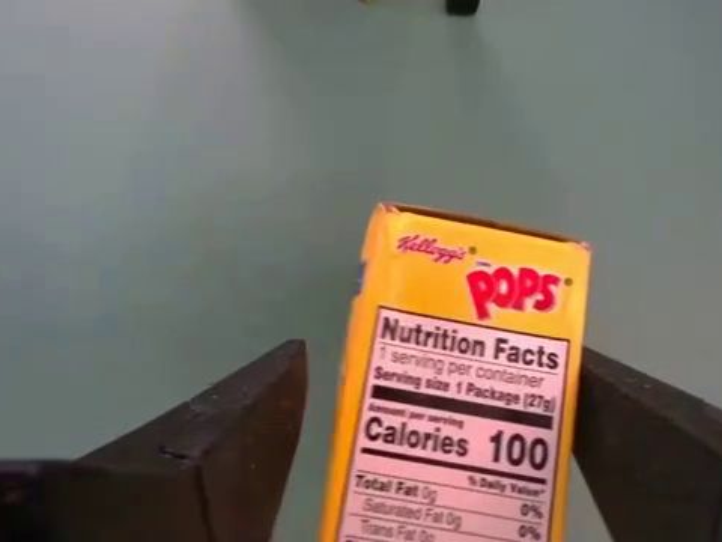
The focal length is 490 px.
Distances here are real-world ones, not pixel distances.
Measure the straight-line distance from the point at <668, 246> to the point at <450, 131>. 9 centimetres
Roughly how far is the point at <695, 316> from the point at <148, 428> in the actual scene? 18 centimetres
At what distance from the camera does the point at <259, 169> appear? 17 centimetres
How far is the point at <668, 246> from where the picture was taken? 17 centimetres
